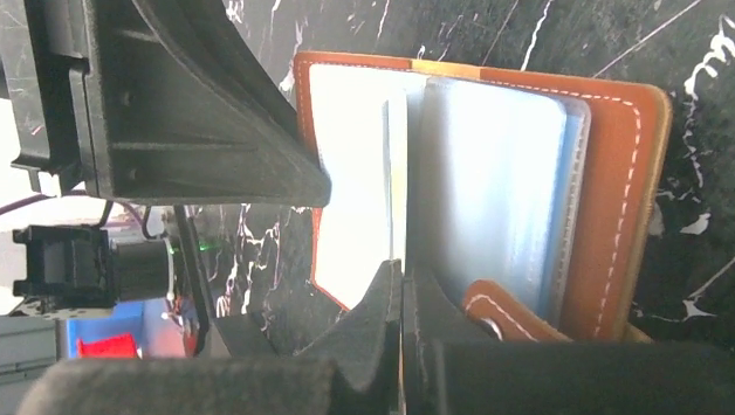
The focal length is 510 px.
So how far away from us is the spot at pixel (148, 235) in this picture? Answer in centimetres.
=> 56.0 centimeters
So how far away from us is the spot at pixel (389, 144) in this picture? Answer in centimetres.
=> 16.4 centimeters
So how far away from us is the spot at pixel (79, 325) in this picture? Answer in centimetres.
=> 87.4 centimeters
